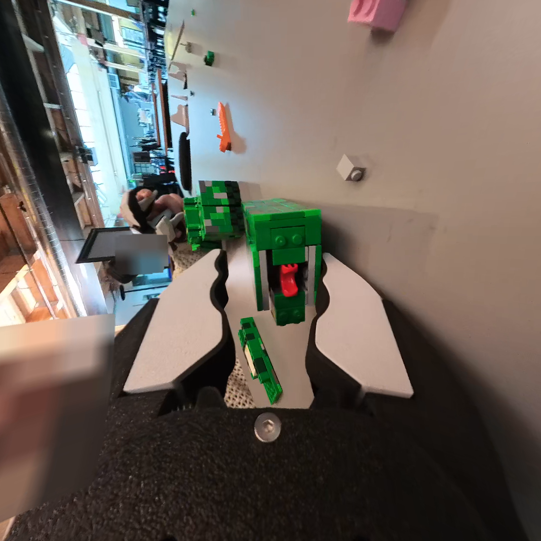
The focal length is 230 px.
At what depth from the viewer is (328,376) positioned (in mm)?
68

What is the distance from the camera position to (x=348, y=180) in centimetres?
12.1

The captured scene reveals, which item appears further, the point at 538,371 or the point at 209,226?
the point at 209,226

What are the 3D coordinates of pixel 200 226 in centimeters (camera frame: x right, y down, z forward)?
(-9.0, -5.6, 29.2)

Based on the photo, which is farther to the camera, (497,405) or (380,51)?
(380,51)

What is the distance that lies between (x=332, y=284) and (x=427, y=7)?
0.10 m

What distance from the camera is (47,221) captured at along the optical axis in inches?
160.26

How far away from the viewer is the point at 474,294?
3.00 inches

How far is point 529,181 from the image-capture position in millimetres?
62

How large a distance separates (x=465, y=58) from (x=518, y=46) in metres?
0.01

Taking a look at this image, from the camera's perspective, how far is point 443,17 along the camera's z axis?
0.07 metres

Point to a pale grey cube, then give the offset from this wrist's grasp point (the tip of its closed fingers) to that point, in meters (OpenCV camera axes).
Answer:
[350,168], offset (0.037, -0.039, -0.035)

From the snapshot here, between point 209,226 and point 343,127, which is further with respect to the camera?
point 209,226

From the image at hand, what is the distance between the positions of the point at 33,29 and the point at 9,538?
7092mm

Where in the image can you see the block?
(281, 234)

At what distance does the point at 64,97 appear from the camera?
15.179 ft

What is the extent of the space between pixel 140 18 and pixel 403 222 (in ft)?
22.80

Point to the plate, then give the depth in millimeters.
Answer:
[259, 358], 251 millimeters

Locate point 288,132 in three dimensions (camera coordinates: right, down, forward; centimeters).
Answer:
(1.3, -10.3, 17.0)

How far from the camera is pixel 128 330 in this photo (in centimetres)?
7.6
